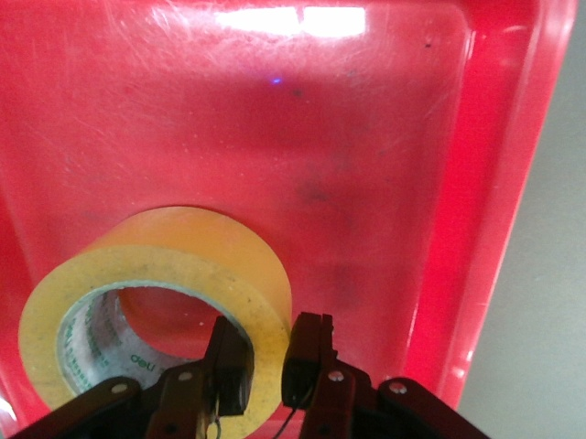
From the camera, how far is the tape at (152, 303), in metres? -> 0.198 m from the camera.
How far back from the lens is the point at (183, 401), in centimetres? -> Roughly 9.0 cm from the viewpoint.
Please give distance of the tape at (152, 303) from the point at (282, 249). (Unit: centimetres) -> Close to 8.0 cm.
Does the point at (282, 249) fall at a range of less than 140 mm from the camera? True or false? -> False
